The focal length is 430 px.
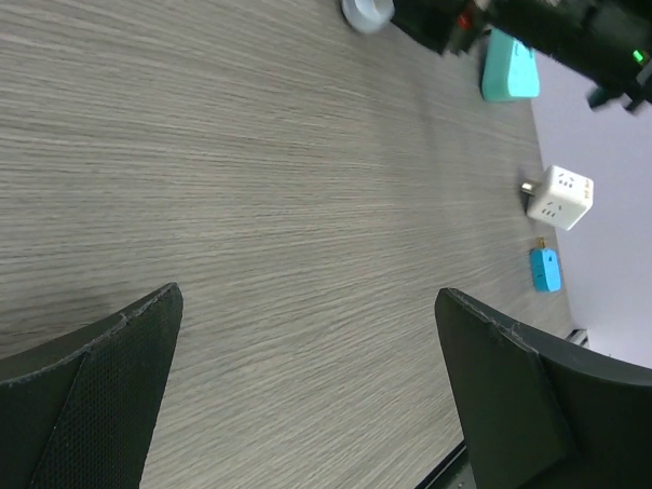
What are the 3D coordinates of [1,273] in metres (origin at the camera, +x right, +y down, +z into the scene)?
(-0.108, 0.010, 0.139)

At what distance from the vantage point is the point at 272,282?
0.224 metres

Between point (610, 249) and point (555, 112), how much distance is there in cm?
23.8

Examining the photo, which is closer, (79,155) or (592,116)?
(79,155)

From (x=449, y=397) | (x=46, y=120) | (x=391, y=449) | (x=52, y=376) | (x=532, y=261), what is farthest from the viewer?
(x=532, y=261)

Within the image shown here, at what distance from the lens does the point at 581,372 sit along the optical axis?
0.074 m

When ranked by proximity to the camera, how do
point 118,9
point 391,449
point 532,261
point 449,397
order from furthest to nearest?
point 532,261
point 449,397
point 391,449
point 118,9

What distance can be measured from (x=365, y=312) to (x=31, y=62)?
215mm

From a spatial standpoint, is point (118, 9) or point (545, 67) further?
point (545, 67)

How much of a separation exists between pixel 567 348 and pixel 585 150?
70.4cm

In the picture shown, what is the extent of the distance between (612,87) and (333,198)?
21.5 centimetres

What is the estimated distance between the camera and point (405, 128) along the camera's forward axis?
0.358 meters

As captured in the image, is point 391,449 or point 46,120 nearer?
point 46,120

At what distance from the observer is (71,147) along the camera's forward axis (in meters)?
0.161

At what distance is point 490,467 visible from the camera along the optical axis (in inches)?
4.22

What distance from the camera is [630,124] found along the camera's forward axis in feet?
2.074

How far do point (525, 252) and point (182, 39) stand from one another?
47.7cm

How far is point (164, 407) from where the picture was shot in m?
0.172

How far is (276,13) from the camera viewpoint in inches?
10.26

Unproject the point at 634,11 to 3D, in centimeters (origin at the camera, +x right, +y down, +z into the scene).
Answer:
(19.5, -14.8, 26.9)

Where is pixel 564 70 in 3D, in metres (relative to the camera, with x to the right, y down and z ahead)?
(0.383, -0.280, 0.679)

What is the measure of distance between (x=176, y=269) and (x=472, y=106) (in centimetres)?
41.3

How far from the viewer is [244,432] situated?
198 millimetres
